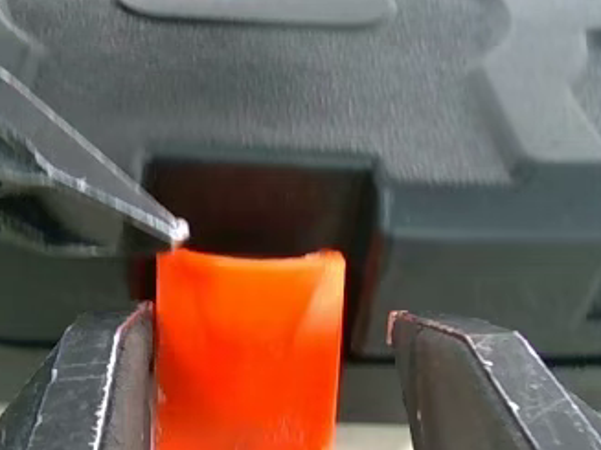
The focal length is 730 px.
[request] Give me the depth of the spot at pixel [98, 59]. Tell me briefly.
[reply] Maybe 13.4 centimeters.
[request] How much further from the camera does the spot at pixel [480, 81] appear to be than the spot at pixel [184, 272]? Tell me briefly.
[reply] Just about 3.7 centimeters.
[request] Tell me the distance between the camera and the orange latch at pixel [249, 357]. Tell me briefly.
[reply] The orange latch at pixel [249, 357] sits about 10.5 centimeters away.
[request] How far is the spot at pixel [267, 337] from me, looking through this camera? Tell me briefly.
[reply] Roughly 10.5 centimeters.
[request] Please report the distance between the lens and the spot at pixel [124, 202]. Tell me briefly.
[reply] Maybe 9.2 centimeters.
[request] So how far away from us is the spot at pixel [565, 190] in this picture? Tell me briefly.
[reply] Looks like 12.2 centimeters.
